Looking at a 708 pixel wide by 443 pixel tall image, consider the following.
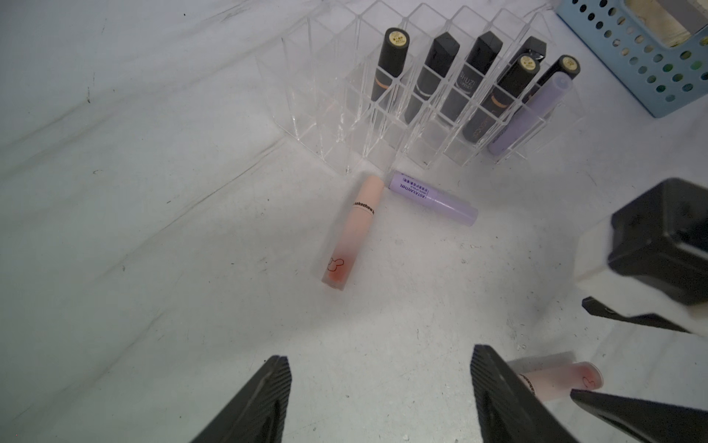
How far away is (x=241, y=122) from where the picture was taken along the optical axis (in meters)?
0.217

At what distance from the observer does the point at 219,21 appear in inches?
9.51

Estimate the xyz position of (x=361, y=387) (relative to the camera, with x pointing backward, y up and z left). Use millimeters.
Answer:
(-176, -109, 4)

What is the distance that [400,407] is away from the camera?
177 mm

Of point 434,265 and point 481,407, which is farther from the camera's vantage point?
point 434,265

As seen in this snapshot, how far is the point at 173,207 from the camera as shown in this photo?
0.621ft

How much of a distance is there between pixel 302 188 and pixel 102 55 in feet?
0.665

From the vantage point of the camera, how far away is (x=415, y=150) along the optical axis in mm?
235

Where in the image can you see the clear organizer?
[330,96]

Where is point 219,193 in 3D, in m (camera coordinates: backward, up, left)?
(-0.198, 0.022, 0.117)

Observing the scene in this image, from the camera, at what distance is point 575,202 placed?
0.821 ft

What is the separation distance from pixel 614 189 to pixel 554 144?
78 mm

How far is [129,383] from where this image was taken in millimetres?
156

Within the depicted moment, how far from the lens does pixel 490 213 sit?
23.0cm

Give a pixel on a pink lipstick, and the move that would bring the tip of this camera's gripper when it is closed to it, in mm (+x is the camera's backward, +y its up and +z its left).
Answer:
(351, 234), offset (-100, 42, 11)

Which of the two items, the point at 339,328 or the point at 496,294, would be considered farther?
the point at 496,294

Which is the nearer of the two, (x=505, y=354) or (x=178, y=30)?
(x=505, y=354)

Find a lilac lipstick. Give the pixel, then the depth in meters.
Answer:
[433, 198], 0.212 meters

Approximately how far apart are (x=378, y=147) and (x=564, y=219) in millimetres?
192

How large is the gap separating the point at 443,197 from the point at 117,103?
280mm
